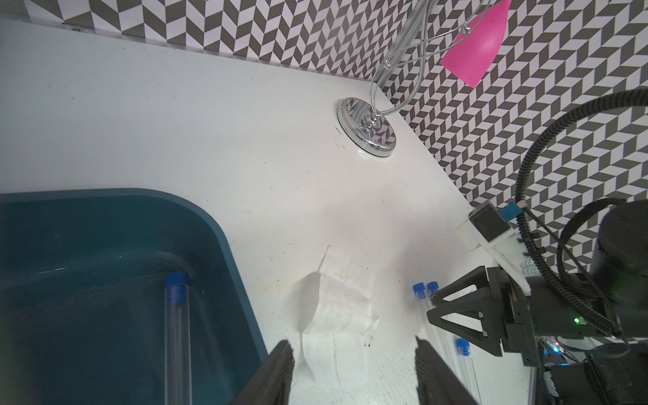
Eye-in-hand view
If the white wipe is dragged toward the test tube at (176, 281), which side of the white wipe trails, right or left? right
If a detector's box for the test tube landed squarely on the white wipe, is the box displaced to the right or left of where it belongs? right
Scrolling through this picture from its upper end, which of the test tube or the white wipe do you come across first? the test tube
